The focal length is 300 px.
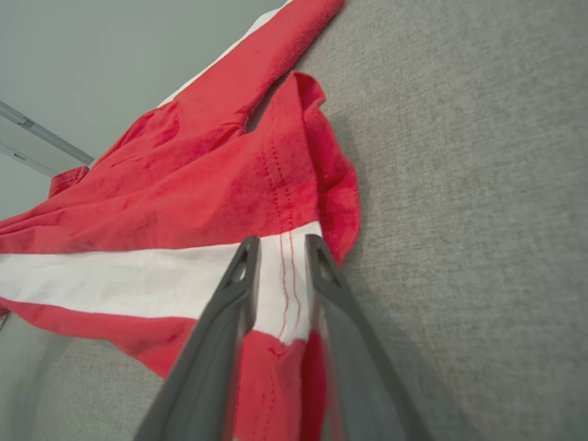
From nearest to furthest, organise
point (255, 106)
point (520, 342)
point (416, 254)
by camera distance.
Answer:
point (520, 342) → point (416, 254) → point (255, 106)

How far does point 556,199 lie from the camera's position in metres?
0.082

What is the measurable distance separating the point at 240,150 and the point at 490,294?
108 millimetres

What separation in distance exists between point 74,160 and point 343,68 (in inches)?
44.29

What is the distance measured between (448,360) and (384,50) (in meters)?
0.137

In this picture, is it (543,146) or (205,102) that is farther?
(205,102)

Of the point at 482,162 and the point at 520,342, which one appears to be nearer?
the point at 520,342

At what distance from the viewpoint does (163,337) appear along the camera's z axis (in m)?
0.133

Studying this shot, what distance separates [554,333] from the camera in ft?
0.236

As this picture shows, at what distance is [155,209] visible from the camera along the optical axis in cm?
14.2

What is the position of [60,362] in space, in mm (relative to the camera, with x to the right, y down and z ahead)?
(-183, 112, 220)

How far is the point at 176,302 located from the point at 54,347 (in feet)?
0.651

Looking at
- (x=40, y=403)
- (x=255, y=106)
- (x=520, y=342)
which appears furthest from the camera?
(x=40, y=403)

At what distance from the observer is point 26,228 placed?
0.595ft

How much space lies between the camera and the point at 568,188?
0.082 metres

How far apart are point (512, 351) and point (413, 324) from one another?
2.3cm

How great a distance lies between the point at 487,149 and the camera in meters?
0.098

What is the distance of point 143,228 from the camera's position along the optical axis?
0.474ft

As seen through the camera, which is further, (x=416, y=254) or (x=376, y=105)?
(x=376, y=105)

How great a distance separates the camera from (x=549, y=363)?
70 mm

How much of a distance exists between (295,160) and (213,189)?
4.3 cm

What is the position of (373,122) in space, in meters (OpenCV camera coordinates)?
(0.034, -0.042, 0.130)

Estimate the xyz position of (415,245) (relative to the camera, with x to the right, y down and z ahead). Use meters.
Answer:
(0.038, 0.008, 0.098)
